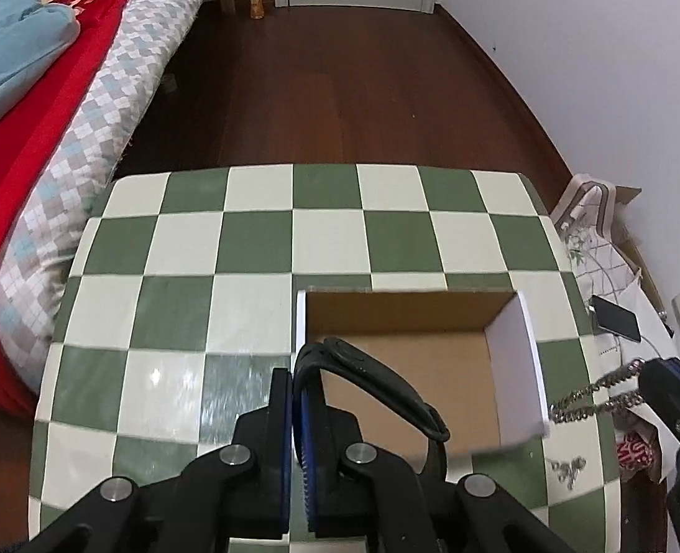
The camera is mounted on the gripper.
Using depth, how far is the black watch located at column 376, row 385 from point column 178, row 235?
[A] 32.6 cm
[B] 19.2 cm
A
Please determine whether point column 162, row 475 is closer to the camera than the black watch located at column 376, row 385.
[A] Yes
[B] No
B
What's the 3D distance point column 263, row 319 to point column 384, row 92?
[A] 121.6 cm
[B] 59.4 cm
[C] 29.0 cm
A
Does the camera see point column 510, row 168 at a greater distance than point column 125, row 417?
[A] Yes
[B] No
A
distance camera point column 382, row 4
[A] 87.8 cm
[B] 179.4 cm
[C] 125.5 cm
B
Report the depth value at point column 384, row 92.
[A] 128.8 cm
[B] 69.5 cm
A
how far point column 510, row 168 from point column 125, row 417
[A] 123.8 cm
[B] 401.0 cm
[C] 721.6 cm
[D] 222.8 cm
A
Checking: how far is point column 263, row 319 from my camera right now?
[A] 33.1 cm
[B] 19.6 cm
[C] 55.9 cm
[D] 11.6 cm
A
